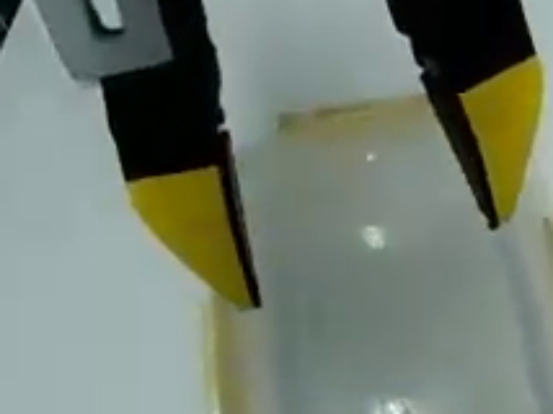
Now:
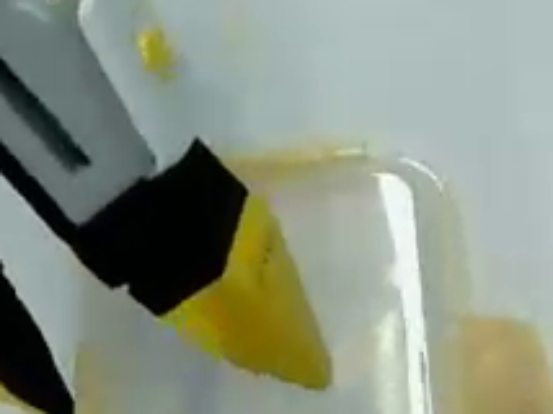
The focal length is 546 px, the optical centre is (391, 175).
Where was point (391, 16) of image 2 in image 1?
hidden
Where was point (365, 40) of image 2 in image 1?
hidden
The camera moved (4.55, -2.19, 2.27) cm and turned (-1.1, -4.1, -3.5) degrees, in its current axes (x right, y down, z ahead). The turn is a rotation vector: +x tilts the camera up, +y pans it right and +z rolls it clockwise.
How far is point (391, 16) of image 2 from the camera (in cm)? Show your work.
In image 1: hidden, so can't triangulate
Estimated depth: about 30.0 cm
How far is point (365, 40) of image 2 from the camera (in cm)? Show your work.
In image 1: hidden, so can't triangulate
Estimated depth: about 29.2 cm
